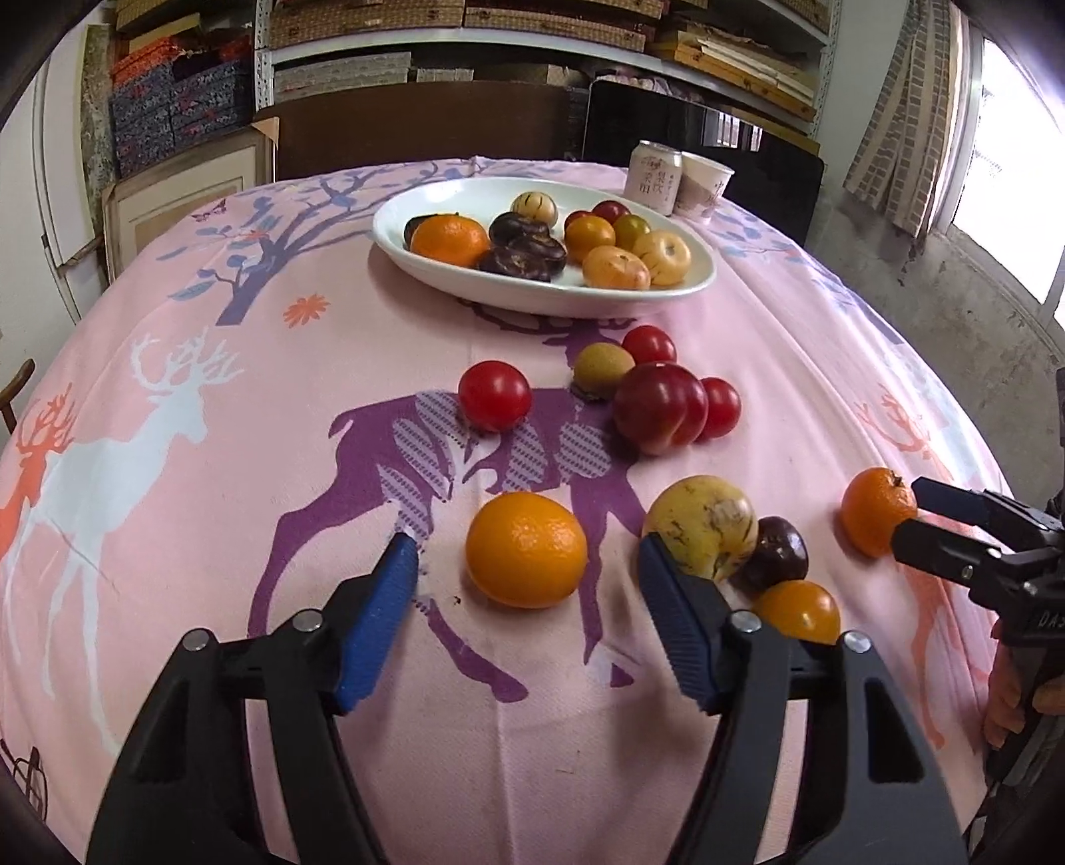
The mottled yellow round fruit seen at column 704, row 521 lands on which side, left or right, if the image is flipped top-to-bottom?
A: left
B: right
B
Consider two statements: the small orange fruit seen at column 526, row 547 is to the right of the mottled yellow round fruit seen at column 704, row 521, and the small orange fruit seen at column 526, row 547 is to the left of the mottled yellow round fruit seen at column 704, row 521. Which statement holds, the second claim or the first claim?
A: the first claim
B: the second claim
B
